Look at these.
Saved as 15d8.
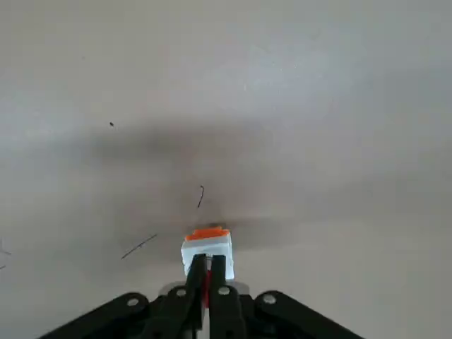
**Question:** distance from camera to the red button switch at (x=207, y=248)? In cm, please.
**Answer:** 20.3 cm

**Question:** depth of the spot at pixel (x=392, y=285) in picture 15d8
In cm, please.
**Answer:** 26.2 cm

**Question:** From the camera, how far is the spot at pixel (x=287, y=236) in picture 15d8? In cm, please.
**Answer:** 25.1 cm

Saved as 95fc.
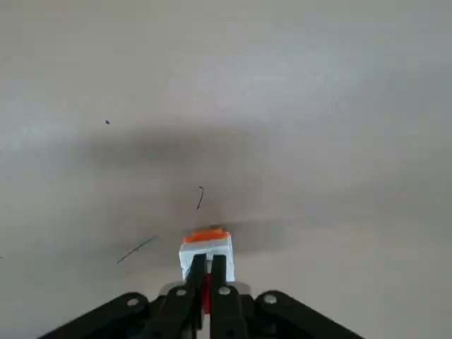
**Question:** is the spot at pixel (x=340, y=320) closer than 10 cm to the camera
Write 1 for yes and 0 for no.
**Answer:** 0

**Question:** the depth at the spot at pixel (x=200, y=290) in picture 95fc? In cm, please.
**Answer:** 12.6 cm

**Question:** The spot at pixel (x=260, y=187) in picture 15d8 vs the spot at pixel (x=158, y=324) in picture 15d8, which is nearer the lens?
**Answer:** the spot at pixel (x=158, y=324) in picture 15d8

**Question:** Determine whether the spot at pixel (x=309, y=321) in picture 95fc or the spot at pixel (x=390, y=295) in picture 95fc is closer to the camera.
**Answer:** the spot at pixel (x=309, y=321) in picture 95fc

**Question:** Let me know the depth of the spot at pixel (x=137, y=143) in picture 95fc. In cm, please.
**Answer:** 22.4 cm

